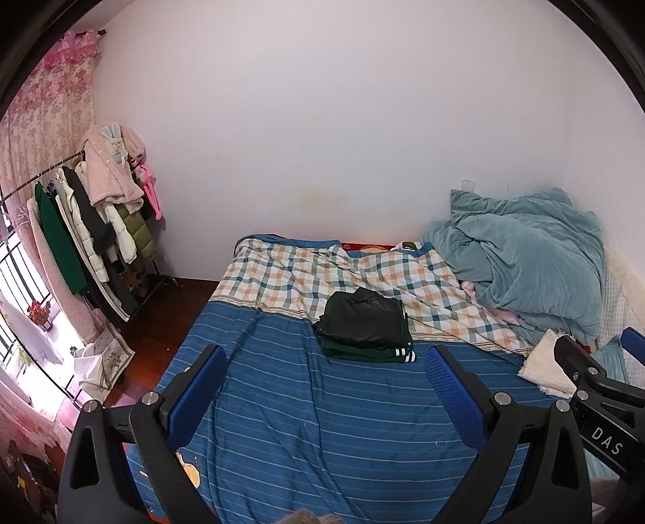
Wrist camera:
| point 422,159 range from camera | 1061 mm |
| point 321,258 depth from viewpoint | 1252 mm |
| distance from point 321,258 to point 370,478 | 1000 mm |
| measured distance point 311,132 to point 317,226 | 525 mm |
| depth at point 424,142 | 1006 mm |
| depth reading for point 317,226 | 1374 mm |
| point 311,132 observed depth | 1063 mm |
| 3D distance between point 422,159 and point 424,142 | 90 mm |
